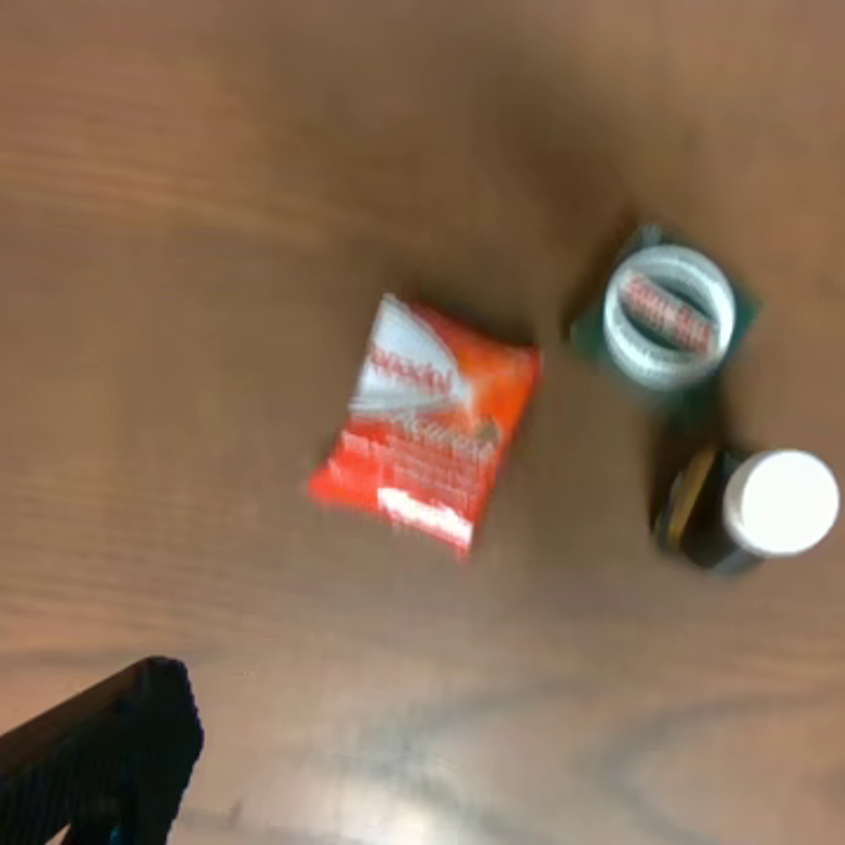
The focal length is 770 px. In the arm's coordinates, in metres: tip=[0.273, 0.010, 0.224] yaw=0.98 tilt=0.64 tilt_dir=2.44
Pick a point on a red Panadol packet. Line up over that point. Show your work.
Red Panadol packet: at (447, 383)
Going straight down, the gripper lands at: (484, 602)
Error right in the picture ≈ -0.018 m
Error up in the picture ≈ 0.086 m
Picture right, in the arm's axes = (cos(yaw), sin(yaw)) = (cos(0.98), sin(0.98)) = (0.557, 0.830)
Picture up, in the arm's axes = (-sin(yaw), cos(yaw)) = (-0.830, 0.557)
Move = error right · picture right + error up · picture up = -0.018 · (0.557, 0.830) + 0.086 · (-0.830, 0.557) = (-0.081, 0.033) m
Target = tip + move = (0.273, 0.010) + (-0.081, 0.033) = (0.192, 0.043) m
Distance to move = √((-0.081)² + 0.033²) = 0.087 m
Already lined up (within 0.02 m)? 0.087 ≥ 0.02, so no
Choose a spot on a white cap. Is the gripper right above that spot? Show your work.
White cap: at (780, 505)
Going straight down, the gripper lands at: (484, 602)
Error right in the picture ≈ 0.086 m
Error up in the picture ≈ 0.035 m
Picture right, in the arm's axes = (cos(yaw), sin(yaw)) = (cos(0.98), sin(0.98)) = (0.557, 0.830)
Picture up, in the arm's axes = (-sin(yaw), cos(yaw)) = (-0.830, 0.557)
Move = error right · picture right + error up · picture up = 0.086 · (0.557, 0.830) + 0.035 · (-0.830, 0.557) = (0.019, 0.091) m
Target = tip + move = (0.273, 0.010) + (0.019, 0.091) = (0.292, 0.101) m
Distance to move = √(0.019² + 0.091²) = 0.093 m
Lined up (within 0.02 m)? 0.093 ≥ 0.02, so no
